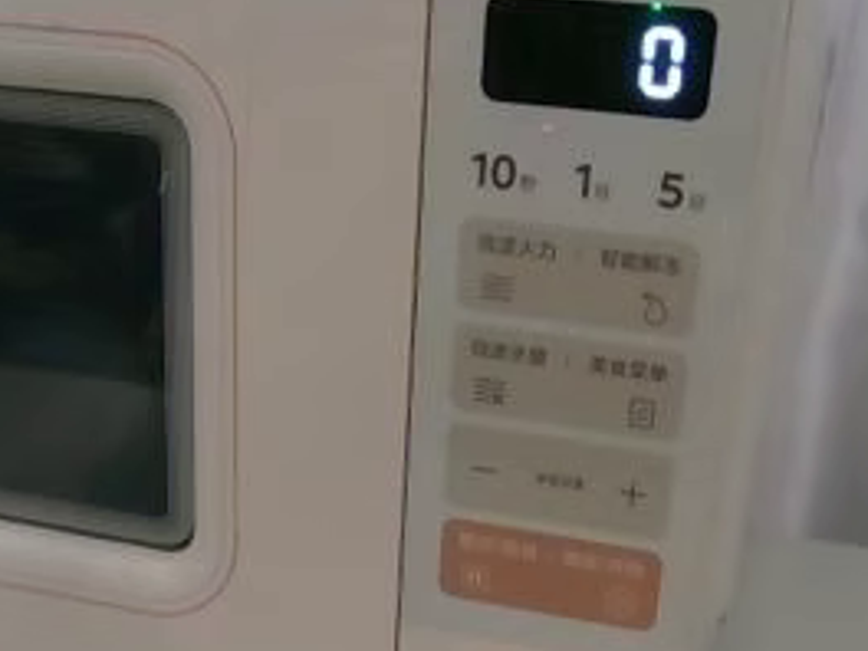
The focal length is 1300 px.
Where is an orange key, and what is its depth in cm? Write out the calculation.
Location: (550, 577)
Endpoints: (446, 554), (659, 594)
Apparent size = sqrt((659 - 446)^2 + (594 - 554)^2) = 217 px
Physical size ≈ 5.8 cm
Distance from the camera = focal length * physical size / apparent size = 1300 * 5.8 / 217 = 34.7 cm
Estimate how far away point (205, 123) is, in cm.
32.7
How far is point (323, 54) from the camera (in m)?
0.311
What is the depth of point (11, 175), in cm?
35.0
